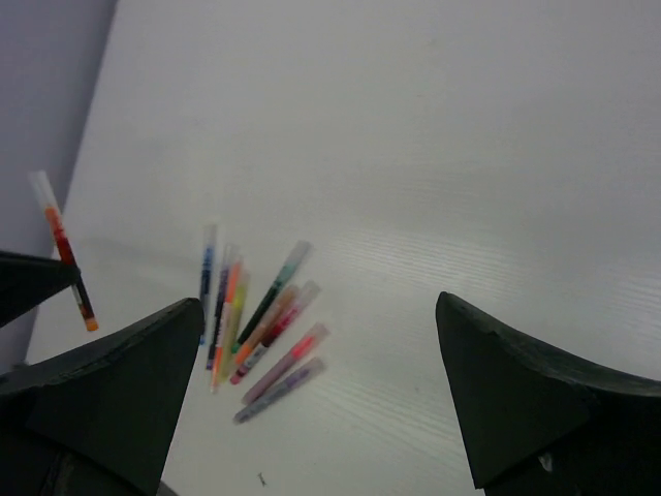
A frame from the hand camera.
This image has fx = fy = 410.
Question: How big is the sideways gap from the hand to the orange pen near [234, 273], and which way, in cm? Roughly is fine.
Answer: 10 centimeters left

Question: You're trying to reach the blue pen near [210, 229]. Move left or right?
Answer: left

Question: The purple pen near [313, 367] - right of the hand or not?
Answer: no

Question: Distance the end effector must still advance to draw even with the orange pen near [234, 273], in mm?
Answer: 188 millimeters

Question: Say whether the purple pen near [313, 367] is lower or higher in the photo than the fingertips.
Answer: lower

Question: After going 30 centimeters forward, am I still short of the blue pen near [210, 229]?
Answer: no

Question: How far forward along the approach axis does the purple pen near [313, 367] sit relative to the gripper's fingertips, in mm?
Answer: 76 millimeters

